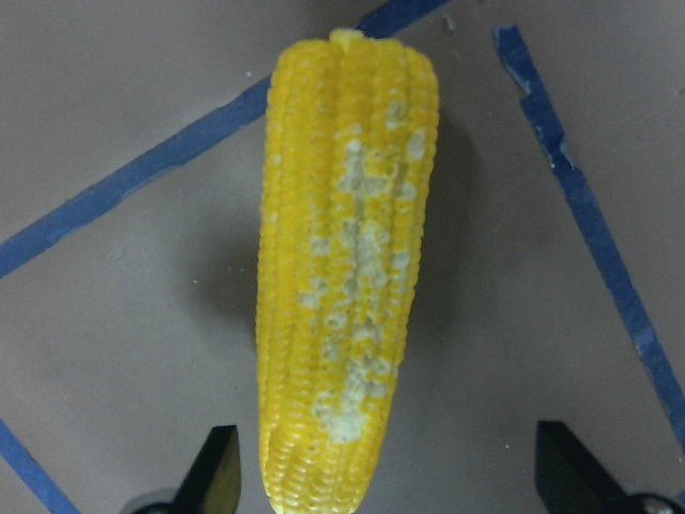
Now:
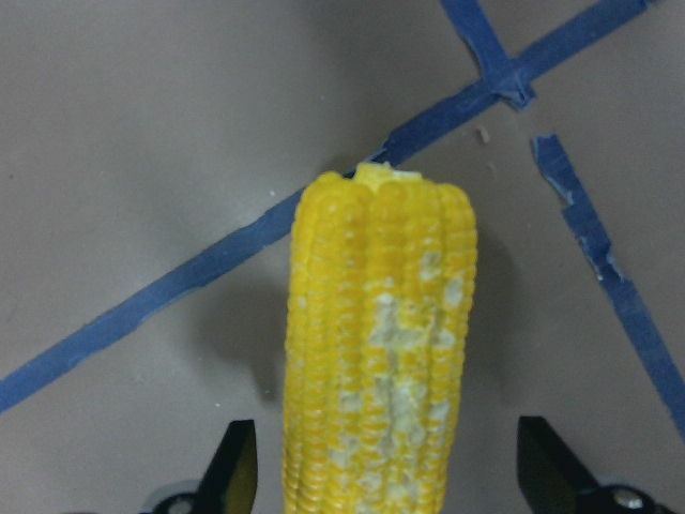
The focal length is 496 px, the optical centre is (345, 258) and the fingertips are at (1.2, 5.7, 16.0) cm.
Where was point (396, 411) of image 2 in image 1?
[361, 257]
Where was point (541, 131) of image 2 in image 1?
[502, 22]
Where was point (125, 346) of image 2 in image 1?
[107, 222]
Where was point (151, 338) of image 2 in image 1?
[131, 215]
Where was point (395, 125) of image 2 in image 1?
[367, 11]
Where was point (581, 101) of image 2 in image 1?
out of view
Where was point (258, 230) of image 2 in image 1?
[234, 110]
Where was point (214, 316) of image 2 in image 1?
[192, 194]
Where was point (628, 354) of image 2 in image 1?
[577, 240]
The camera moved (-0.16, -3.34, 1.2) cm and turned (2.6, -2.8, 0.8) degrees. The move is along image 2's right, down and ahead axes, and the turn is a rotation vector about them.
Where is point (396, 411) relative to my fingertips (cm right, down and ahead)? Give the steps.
Same point in image 1: (361, 257)
Lens distortion: small
Corrected for the turn = (361, 257) rotated by (-2.6, 2.8, -0.8) degrees = (385, 279)
Disparity in y = 279 - 411 = -132 px
Pixels from centre = 279 - 258 = 21 px
Depth = (focal length * move down - pixels from centre * move ahead) / disparity = (496 * (-3.34) - 21 * 1.2) / (-132) = (-1656.64 - 25.2) / (-132) = -1681.84 / (-132) = 12.7 cm
Right of the camera = (x - centre x) * depth / focal length = (396 - 345) * 12.7 / 496 = 1.3 cm
Down from the camera = (y - centre y) * depth / focal length = (411 - 258) * 12.7 / 496 = 3.9 cm
Offset = (right, down, depth) - fingertips = (1.3, 3.9, 12.7) - (1.2, 5.7, 16.0) = (0.1, -1.8, -3.3) cm
Would the fingertips close on that exact spot? no
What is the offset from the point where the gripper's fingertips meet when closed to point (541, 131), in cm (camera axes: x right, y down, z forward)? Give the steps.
Same point in image 1: (502, 22)
Lens distortion: small
Corrected for the turn = (502, 22) rotated by (-2.6, 2.8, -0.8) degrees = (522, 43)
Disparity in y = 43 - 131 = -88 px
Pixels from centre = 43 - 258 = -215 px
Depth = (focal length * move down - pixels from centre * move ahead) / disparity = (496 * (-3.34) - (-215) * 1.2) / (-88) = (-1656.64 - (-258)) / (-88) = -1398.64 / (-88) = 15.9 cm
Right of the camera = (x - centre x) * depth / focal length = (541 - 345) * 15.9 / 496 = 6.3 cm
Down from the camera = (y - centre y) * depth / focal length = (131 - 258) * 15.9 / 496 = -4.1 cm
Offset = (right, down, depth) - fingertips = (6.3, -4.1, 15.9) - (1.2, 5.7, 16.0) = (5.1, -9.8, -0.1) cm
Would the fingertips close on that exact spot? no
